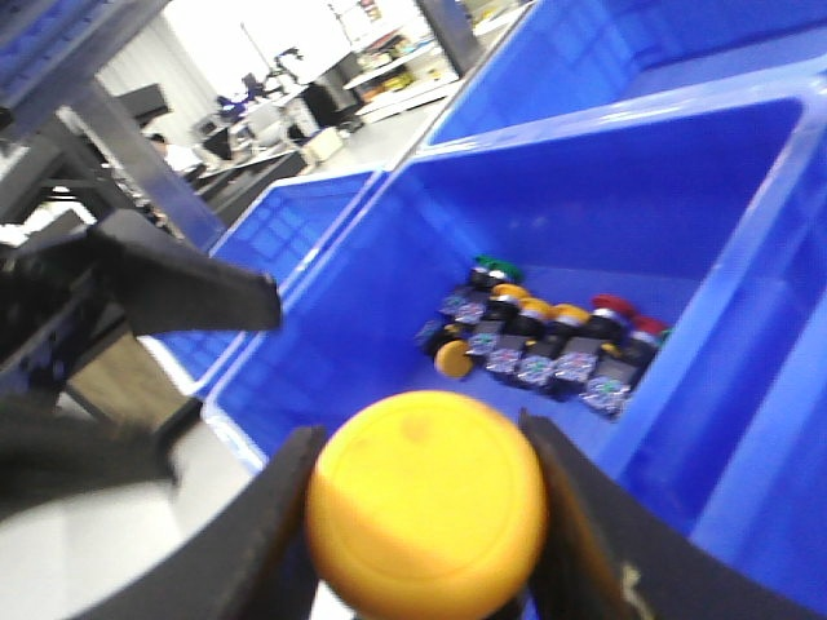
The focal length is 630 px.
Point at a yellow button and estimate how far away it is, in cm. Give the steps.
Pixel: (427, 496)
Endpoints: (306, 505), (545, 505)
Apparent span = 545 − 306 = 239 px
Real span ≈ 3.5 cm
Distance from the camera = focal length × real span ÷ apparent span = 630 × 3.5 ÷ 239 = 9.2 cm
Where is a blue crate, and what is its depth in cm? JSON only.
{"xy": [578, 54], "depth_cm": 75.4}
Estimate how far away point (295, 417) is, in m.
0.618
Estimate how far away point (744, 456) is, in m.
0.212
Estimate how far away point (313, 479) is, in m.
0.096
